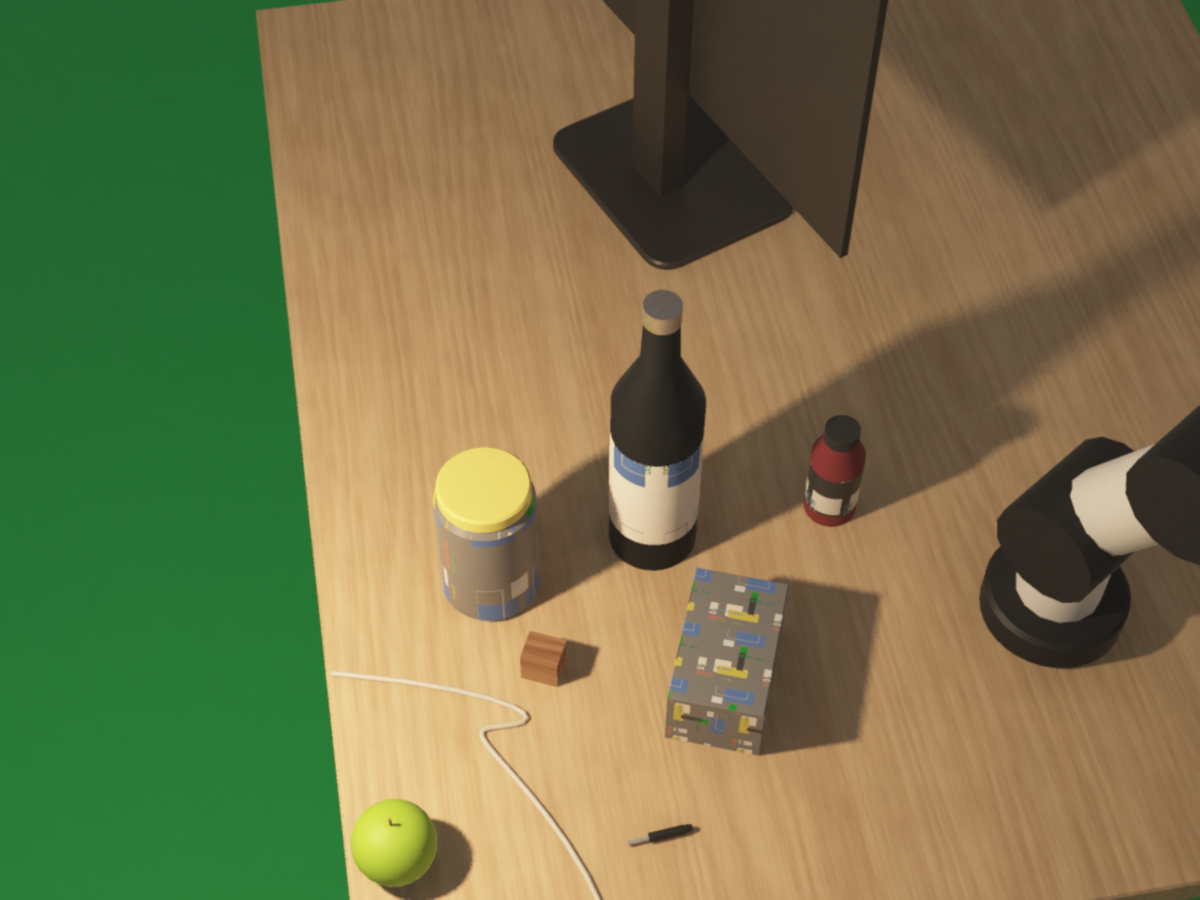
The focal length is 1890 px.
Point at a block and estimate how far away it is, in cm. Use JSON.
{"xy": [543, 658], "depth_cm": 153.0}
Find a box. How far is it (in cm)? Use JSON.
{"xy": [726, 661], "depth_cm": 149.1}
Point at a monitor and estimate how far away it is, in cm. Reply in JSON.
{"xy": [759, 96], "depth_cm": 166.2}
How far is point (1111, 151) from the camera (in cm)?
193.0
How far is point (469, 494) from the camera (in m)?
1.490
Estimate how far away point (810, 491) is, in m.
1.629
